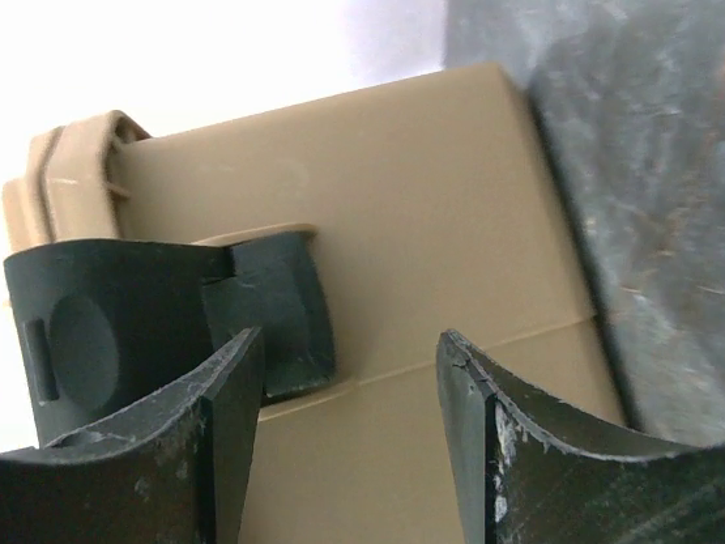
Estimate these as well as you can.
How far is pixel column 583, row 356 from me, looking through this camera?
About 191 mm.
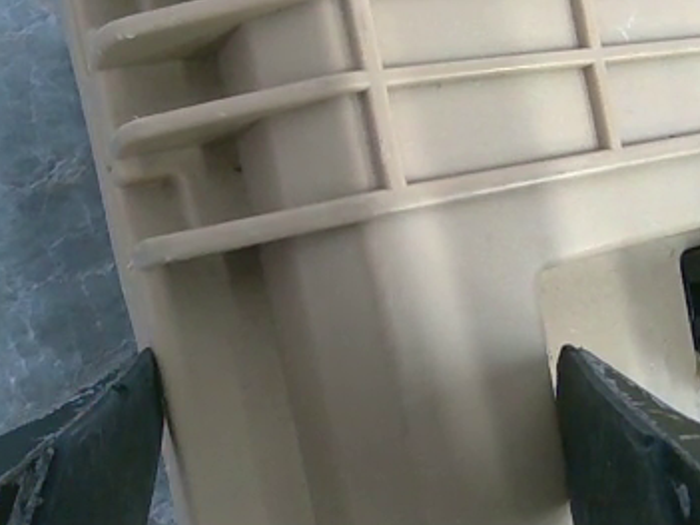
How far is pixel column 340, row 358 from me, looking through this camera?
About 126 mm.
